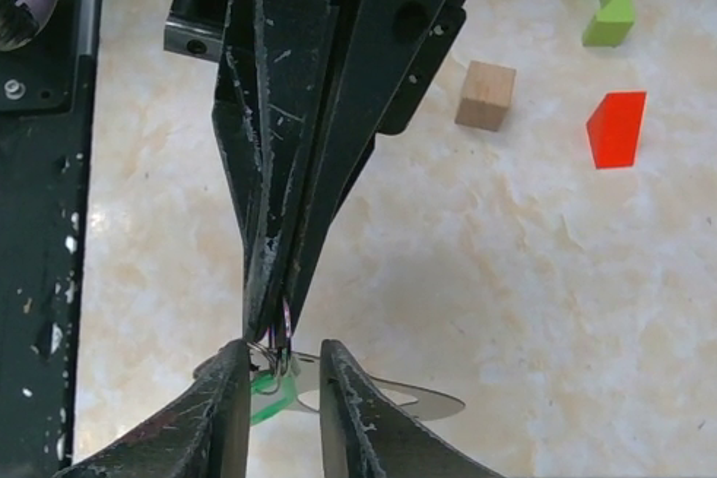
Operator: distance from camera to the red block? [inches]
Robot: 15.8
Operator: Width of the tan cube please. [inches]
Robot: 1.3
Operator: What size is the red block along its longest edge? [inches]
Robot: 1.9
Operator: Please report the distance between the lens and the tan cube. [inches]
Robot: 15.7
